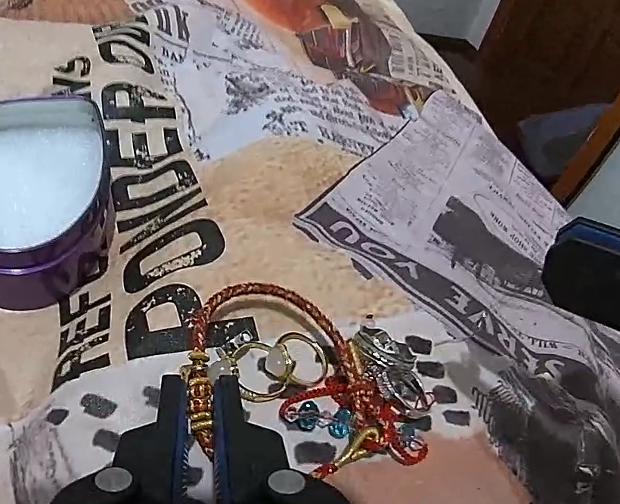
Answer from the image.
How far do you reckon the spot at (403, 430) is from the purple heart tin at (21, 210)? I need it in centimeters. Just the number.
16.0
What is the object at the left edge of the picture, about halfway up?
It is an open purple container with a white, foam-like lining.
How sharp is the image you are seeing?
Slightly soft and grainy
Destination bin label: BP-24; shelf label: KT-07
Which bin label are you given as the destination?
The destination bin label is BP-24.
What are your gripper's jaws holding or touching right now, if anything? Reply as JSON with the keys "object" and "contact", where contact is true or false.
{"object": "red and gold braided bracelet", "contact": true}
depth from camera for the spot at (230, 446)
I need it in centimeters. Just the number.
9.0
